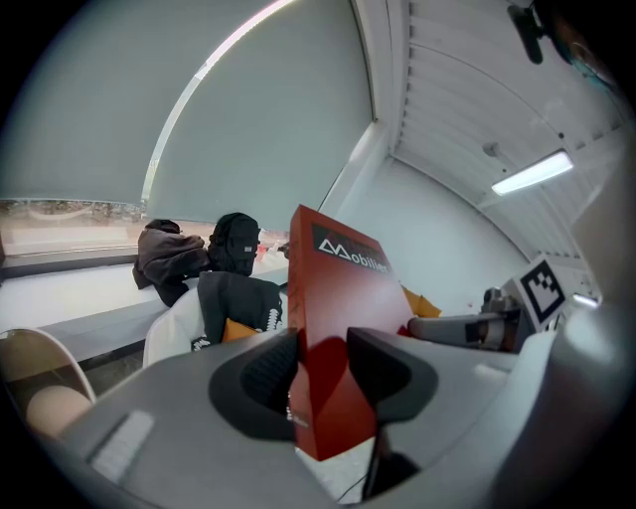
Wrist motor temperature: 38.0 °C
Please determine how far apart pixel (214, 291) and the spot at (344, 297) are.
Approximately 728 millimeters.
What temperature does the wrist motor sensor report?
The wrist motor sensor reports 38.0 °C.
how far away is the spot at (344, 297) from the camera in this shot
Approximately 119 millimeters.
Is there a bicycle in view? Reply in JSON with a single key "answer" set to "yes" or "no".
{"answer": "no"}
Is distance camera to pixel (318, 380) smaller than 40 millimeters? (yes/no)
No.
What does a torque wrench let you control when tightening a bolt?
How much torque is applied
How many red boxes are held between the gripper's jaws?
Just one
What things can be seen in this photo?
A red box in a gripper's black jaws, a black backpack, dark clothing, large window blinds, a ceiling light and a black-and-white square marker are in view.
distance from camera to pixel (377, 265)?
Approximately 168 millimeters.
